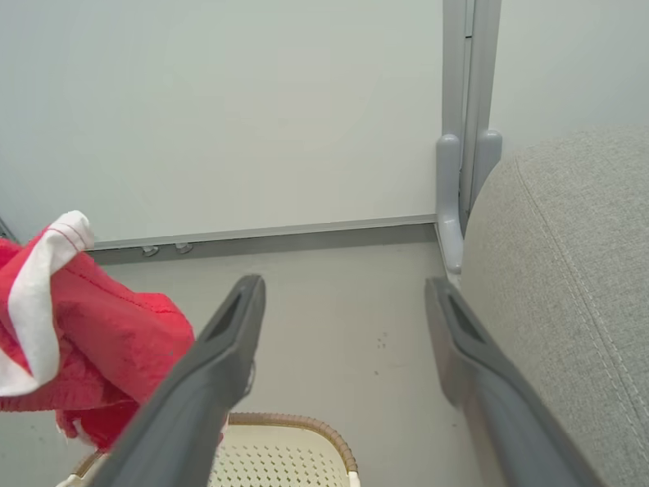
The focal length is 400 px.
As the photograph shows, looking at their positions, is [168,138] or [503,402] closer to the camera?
[503,402]

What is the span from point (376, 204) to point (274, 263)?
25.3cm

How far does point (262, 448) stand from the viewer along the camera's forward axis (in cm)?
43.4

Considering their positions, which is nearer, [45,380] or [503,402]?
[503,402]

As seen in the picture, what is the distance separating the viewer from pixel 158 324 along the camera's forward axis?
0.24 metres

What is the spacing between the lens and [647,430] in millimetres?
187

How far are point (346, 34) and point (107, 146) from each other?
478mm

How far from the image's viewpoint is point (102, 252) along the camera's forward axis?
988 millimetres

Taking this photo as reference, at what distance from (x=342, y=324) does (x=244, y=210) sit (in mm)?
307

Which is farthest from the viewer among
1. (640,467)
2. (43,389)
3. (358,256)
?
(358,256)

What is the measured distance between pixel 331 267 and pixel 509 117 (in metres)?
0.42

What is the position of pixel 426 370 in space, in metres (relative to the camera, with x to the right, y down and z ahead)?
(0.152, 0.191, 0.595)

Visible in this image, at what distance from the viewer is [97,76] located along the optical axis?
67.3 cm

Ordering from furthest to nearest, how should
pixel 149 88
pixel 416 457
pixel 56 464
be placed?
pixel 149 88
pixel 56 464
pixel 416 457

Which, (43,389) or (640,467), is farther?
(43,389)

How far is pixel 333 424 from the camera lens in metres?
0.55

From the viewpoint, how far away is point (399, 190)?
755 mm

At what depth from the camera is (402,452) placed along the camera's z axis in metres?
0.51

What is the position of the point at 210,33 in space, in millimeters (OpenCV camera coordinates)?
(-176, -323, 621)

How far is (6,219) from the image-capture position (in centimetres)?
87.8

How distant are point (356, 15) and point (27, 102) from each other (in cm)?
59.1

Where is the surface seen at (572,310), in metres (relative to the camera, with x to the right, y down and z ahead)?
(0.161, 0.044, 0.257)

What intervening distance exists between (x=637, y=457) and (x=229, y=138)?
690 mm
